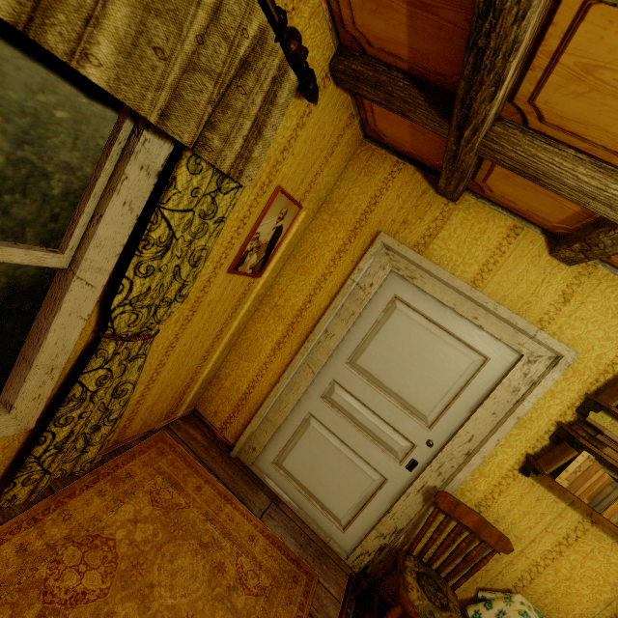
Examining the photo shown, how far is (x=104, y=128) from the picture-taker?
1.06 metres

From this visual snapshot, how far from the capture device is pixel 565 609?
81.2 inches

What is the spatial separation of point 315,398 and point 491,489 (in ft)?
4.67

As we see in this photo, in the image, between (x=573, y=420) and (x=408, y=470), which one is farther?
(x=408, y=470)

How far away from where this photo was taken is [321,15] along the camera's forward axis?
139 cm

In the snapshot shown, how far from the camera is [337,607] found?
7.15ft

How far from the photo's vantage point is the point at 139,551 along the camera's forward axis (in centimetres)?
178

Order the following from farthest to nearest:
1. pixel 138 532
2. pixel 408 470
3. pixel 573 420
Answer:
pixel 408 470 → pixel 573 420 → pixel 138 532

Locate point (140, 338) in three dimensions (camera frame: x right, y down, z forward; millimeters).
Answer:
(-840, 147, 1541)

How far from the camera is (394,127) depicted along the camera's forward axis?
6.75ft

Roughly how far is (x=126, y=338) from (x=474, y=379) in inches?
89.0

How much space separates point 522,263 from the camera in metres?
2.11

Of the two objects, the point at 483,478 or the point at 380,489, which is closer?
the point at 483,478

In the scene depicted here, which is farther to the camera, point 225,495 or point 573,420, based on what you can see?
point 225,495

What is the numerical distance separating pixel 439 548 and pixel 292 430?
1.35m

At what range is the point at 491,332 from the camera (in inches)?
85.8

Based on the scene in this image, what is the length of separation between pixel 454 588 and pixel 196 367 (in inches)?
95.6

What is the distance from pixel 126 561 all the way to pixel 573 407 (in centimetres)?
287

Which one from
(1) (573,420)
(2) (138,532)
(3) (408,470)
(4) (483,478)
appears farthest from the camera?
(3) (408,470)

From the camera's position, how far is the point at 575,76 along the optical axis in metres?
1.00

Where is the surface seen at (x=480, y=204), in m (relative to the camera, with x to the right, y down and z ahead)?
(1.22, -0.74, 2.19)

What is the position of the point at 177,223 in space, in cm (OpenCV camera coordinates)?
(-54, -35, 126)

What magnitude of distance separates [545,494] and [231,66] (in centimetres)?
296
